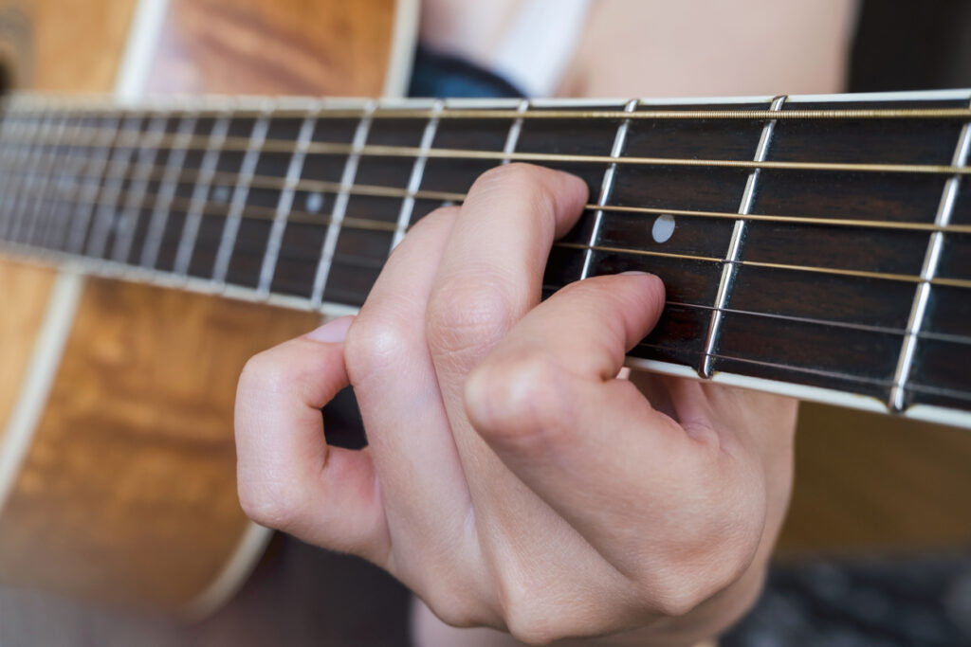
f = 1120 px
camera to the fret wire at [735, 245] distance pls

Roughly 169 millimetres

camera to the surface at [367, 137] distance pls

Roughly 229 millimetres

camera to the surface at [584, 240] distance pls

Roughly 186 millimetres

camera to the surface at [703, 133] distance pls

Roughly 176 millimetres

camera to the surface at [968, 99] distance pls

Roughly 153 millimetres

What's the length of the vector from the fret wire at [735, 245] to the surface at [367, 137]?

Roughly 90 millimetres

